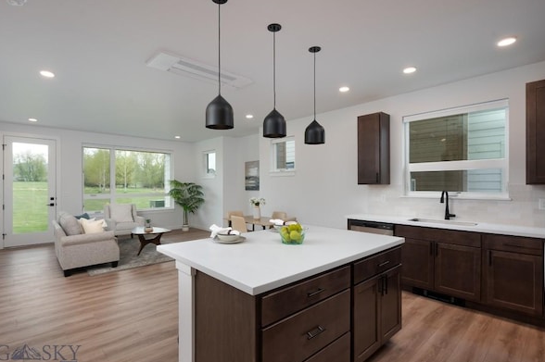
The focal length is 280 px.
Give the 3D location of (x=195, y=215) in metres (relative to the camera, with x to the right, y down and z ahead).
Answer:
(-2.46, 1.08, 8.73)

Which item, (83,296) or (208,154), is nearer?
(83,296)

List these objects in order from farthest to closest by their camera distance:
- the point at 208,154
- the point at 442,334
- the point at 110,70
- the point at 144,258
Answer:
the point at 208,154 > the point at 144,258 > the point at 110,70 > the point at 442,334

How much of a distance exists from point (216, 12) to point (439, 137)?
339 centimetres

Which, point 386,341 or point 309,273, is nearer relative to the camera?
point 309,273

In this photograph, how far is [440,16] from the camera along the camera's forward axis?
2.24 metres

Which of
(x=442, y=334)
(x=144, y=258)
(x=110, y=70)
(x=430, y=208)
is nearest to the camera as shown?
(x=442, y=334)

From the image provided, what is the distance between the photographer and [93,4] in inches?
78.5

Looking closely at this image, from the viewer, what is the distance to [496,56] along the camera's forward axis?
295 centimetres

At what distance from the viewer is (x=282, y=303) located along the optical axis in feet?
4.69

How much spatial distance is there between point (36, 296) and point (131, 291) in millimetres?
1090

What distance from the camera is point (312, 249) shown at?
2043 millimetres

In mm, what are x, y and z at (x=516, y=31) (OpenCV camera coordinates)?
(2125, -1310, 2480)

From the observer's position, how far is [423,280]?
340cm

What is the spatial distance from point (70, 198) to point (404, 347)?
742cm

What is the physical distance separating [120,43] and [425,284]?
4.21m

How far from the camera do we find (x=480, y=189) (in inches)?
142

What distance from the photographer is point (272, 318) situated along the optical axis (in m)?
1.38

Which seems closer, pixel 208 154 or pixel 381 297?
pixel 381 297

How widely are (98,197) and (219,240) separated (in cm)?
636

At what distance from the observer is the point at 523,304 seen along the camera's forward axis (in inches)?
110

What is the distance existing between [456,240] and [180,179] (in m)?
7.34

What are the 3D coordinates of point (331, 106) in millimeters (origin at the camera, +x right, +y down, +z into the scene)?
(1000, -1270, 4782)
